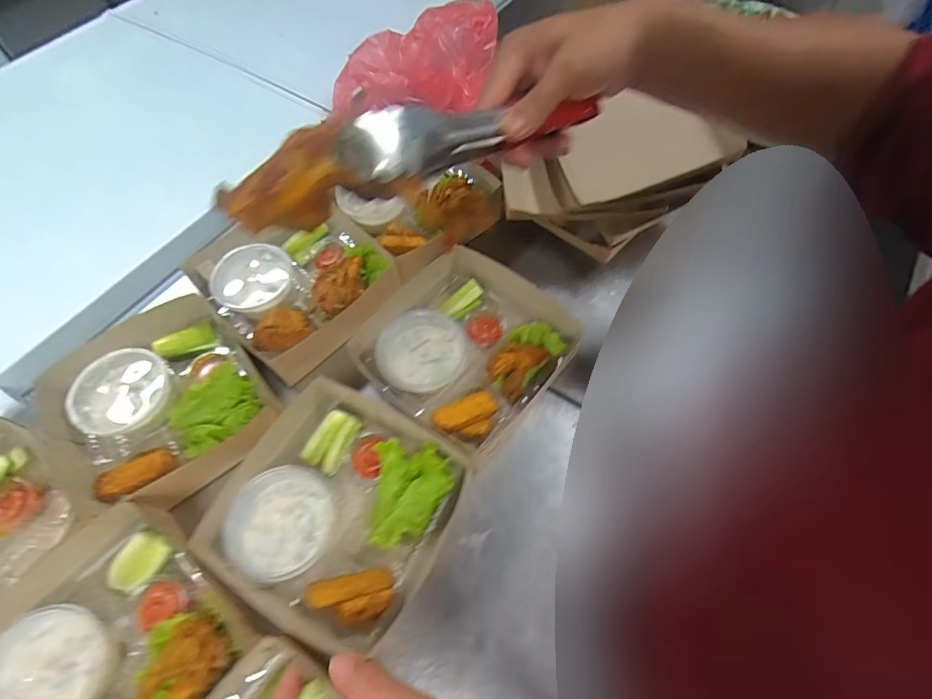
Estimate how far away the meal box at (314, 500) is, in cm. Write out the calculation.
Edge pixels: (405, 415), (265, 619)
Physical size ≈ 25.6 cm
Size in the image = √((405 - 265)² + (619 - 415)²) = 247 px
Focal length ≈ 460 px
Distance = focal length · physical size / size in the image = 460 · 25.6 / 247 = 47.7 cm
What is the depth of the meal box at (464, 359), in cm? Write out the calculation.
Edge pixels: (523, 278), (404, 414)
Physical size ≈ 22.0 cm
Size in the image = √((523 - 404)² + (414 - 278)²) = 181 px
Distance = focal length · physical size / size in the image = 460 · 22.0 / 181 = 55.9 cm
